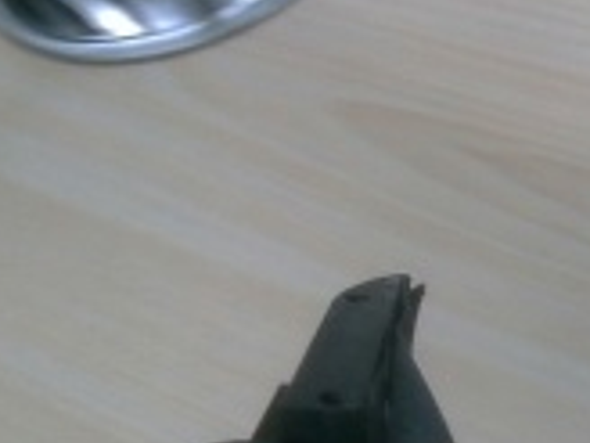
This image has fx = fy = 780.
From the lens, the surface at (x=246, y=268) is about 228 mm away.
Relative to the camera, the surface at (x=491, y=361) sits at a depth of 191 mm.
The camera is separated from the surface at (x=221, y=365) by 214 mm.
The range from the camera to the surface at (x=566, y=228) is 205 mm.
In the real scene, the surface at (x=246, y=268) and the surface at (x=91, y=351) are separated by 47 mm, point to point.
The surface at (x=192, y=354) sits 218 mm from the camera.
The picture puts the surface at (x=91, y=351) at a depth of 228 mm.
The depth at the surface at (x=455, y=253) is 210 mm.
